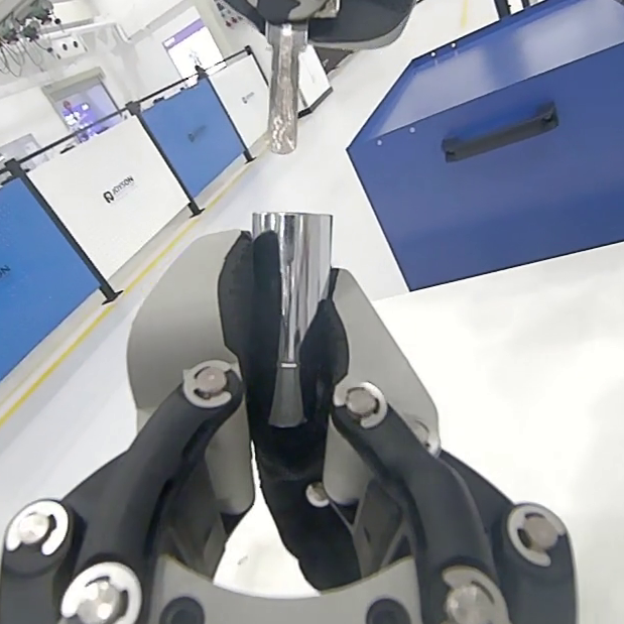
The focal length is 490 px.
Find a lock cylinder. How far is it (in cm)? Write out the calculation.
Location: (300, 266)
Opposite edges: (292, 213), (292, 426)
Span in the image = 426 - 213 = 213 px
Physical span: about 4.9 cm
Depth = focal length * physical span / span in the image = 490 * 4.9 / 213 = 11.3 cm
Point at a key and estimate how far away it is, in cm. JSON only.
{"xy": [284, 96], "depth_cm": 12.6}
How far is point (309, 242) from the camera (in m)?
0.11
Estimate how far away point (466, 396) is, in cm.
49.8
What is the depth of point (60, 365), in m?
2.98
